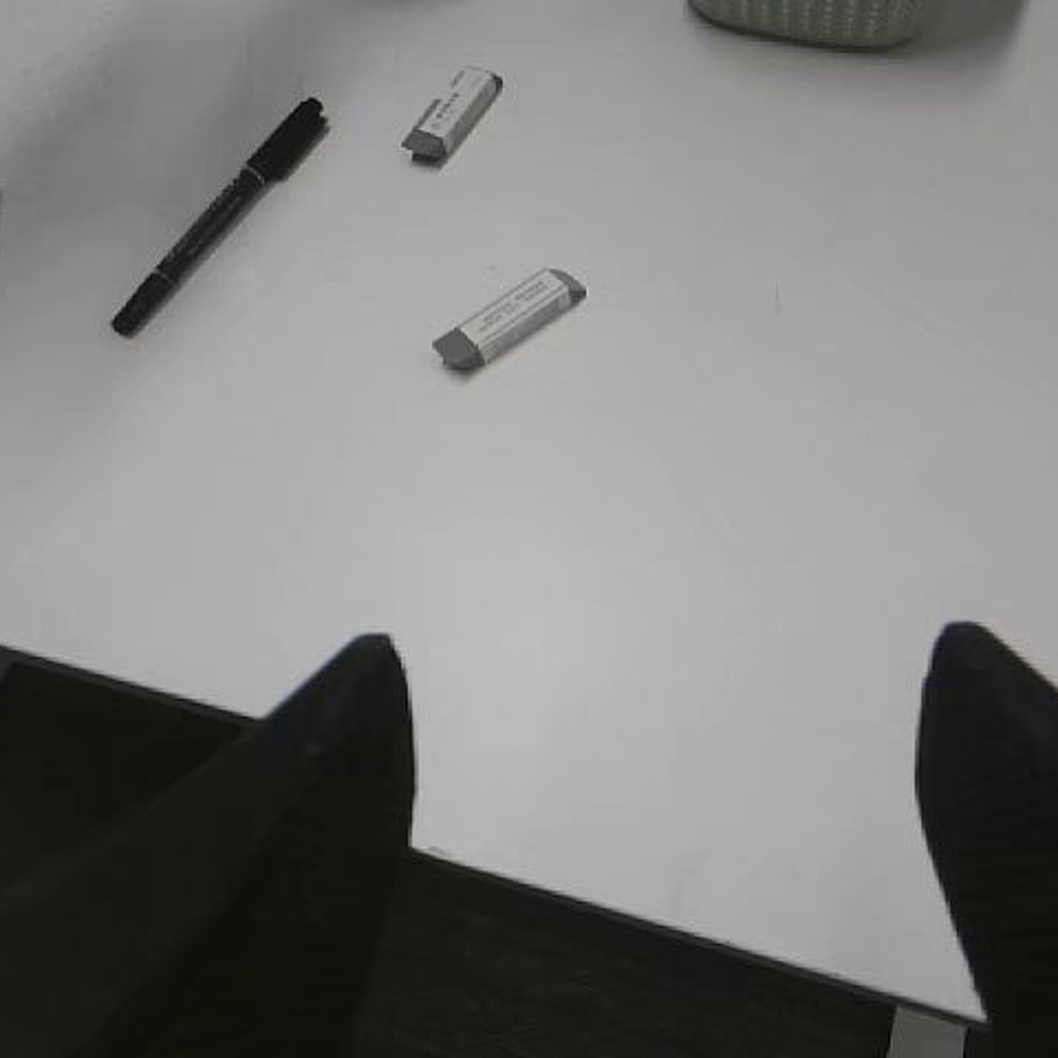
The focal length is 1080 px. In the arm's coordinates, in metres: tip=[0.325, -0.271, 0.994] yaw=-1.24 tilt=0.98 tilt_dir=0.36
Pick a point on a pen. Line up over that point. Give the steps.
Pen: at (217, 214)
Spot straight below the gripper: (701, 982)
Offset right in the image ≈ -0.190 m
Offset up in the image ≈ 0.296 m
Image right, in the arm's axes = (cos(yaw), sin(yaw)) = (cos(-1.24), sin(-1.24)) = (0.325, -0.946)
Image up, in the arm's axes = (-sin(yaw), cos(yaw)) = (0.946, 0.325)
Move = offset right · image right + offset up · image up = -0.190 · (0.325, -0.946) + 0.296 · (0.946, 0.325) = (0.218, 0.276) m
New position = tip + move = (0.325, -0.271) + (0.218, 0.276) = (0.543, 0.005) m
Length of the move = √(0.218² + 0.276²) = 0.352 m
Lined up before the move (within 0.02 m)? 0.352 ≥ 0.02, so no
